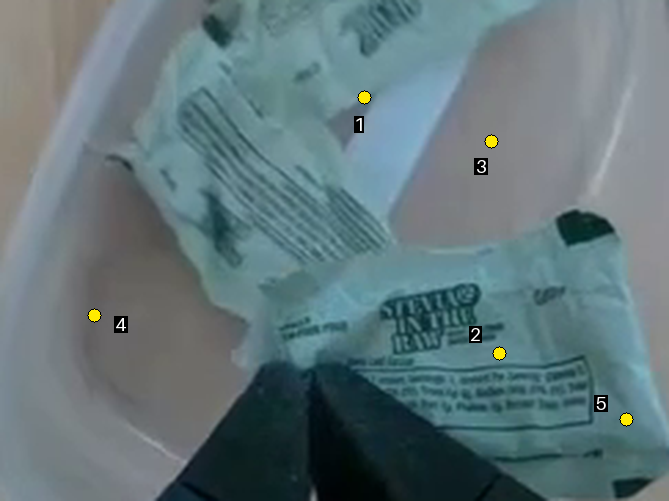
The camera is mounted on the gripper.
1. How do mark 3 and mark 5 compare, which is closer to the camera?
mark 5
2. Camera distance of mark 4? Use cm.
13.2
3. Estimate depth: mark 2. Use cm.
11.9
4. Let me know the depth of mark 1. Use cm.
13.0
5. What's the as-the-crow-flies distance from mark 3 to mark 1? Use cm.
3.6
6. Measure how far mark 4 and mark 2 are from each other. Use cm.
5.9
